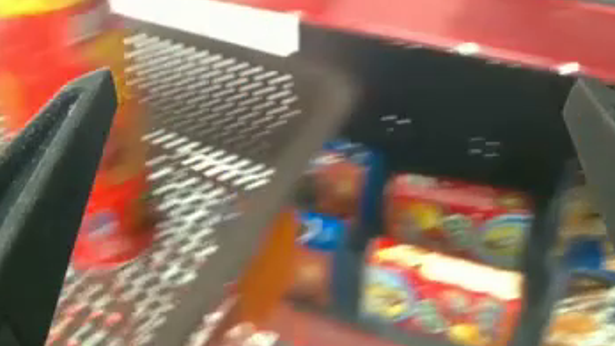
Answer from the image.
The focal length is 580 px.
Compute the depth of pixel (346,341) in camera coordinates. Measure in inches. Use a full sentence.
In camera coordinates, pixel (346,341) has a depth of 24.5 in.
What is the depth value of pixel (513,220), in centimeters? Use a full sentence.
Along the camera's viewing axis, pixel (513,220) is 61.1 cm out.
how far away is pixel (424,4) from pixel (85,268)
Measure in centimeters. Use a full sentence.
The distance of pixel (85,268) from pixel (424,4) is about 24.9 cm.
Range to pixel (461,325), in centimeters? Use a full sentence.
The camera sees pixel (461,325) at a depth of 57.9 cm.
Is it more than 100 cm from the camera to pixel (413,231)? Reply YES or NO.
NO
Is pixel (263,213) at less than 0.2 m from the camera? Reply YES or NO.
NO
